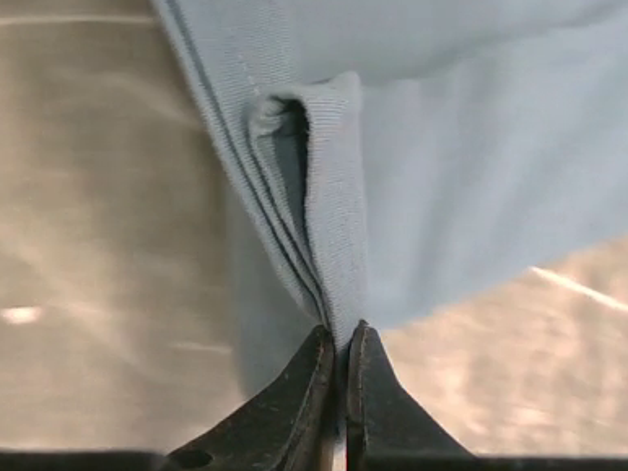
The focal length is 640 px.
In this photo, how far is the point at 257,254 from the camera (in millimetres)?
229

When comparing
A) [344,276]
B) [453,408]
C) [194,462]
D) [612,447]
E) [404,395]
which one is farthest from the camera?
[612,447]

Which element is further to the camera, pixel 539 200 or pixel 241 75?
pixel 539 200

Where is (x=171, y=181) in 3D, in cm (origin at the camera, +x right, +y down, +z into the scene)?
(-4.8, -1.8, 22.1)

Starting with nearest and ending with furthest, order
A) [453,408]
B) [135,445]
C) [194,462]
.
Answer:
[194,462]
[135,445]
[453,408]

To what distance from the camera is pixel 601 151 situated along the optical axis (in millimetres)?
279

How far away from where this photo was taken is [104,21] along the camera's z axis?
20.3cm

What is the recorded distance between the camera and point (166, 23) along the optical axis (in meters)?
0.197

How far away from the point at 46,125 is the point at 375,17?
11.6cm

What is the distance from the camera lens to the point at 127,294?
0.224m

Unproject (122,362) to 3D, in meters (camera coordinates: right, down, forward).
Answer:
(-0.067, 0.045, 0.229)

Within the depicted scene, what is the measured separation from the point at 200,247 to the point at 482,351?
140mm

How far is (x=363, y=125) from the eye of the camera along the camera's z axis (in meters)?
0.238

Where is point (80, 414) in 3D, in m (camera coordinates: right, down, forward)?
(-0.082, 0.063, 0.228)

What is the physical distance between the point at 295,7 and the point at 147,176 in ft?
0.248

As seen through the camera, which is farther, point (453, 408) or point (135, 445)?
point (453, 408)

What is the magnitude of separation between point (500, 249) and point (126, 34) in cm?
16.9

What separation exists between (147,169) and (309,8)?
78 millimetres

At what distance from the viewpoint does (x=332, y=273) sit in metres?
0.149

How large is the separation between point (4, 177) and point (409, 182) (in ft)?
0.457

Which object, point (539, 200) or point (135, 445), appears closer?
point (135, 445)

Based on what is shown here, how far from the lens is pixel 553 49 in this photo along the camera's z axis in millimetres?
259

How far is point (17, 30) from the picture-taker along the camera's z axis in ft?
0.640
